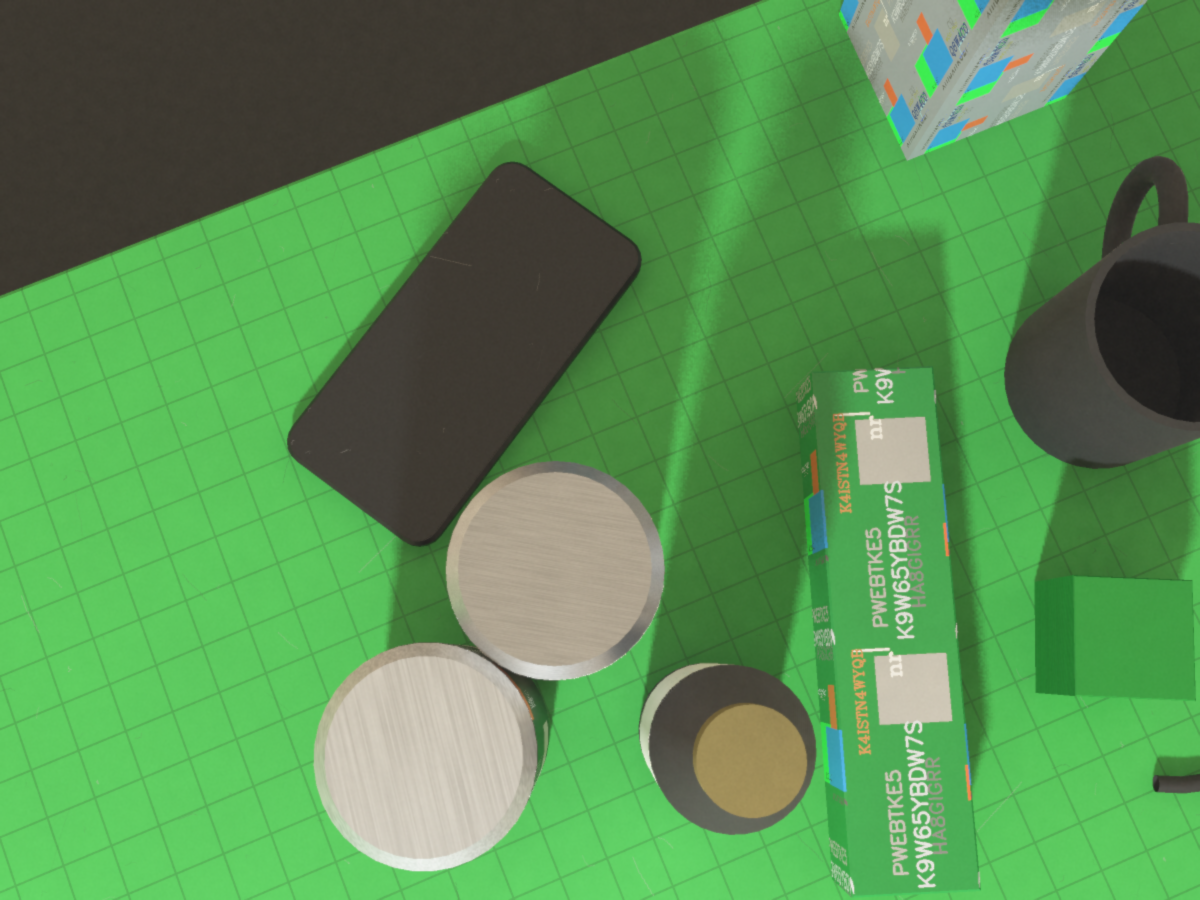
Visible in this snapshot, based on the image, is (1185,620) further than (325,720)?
Yes

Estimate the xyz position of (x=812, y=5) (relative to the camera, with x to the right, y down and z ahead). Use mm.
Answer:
(89, -187, 552)

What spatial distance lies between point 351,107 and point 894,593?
3.974 ft

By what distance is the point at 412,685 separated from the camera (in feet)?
1.270

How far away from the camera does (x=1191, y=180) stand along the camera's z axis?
541 mm

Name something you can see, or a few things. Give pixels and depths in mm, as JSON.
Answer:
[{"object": "box", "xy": [886, 634], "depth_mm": 472}, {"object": "bottle", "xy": [728, 746], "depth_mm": 356}]

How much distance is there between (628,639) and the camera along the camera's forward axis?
391 millimetres

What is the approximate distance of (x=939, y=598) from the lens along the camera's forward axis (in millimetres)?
474

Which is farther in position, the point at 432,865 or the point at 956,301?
the point at 956,301

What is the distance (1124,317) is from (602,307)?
0.688 ft

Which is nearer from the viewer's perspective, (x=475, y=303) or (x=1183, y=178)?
(x=1183, y=178)

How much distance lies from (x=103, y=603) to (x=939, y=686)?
31.8 centimetres

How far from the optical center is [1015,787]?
1.649 ft

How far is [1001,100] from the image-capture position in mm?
511

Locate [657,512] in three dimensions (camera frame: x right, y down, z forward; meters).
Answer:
(0.023, 0.025, 0.518)

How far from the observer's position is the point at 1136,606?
18.54 inches

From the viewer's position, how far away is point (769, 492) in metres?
0.520

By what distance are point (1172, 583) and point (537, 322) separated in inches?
10.06
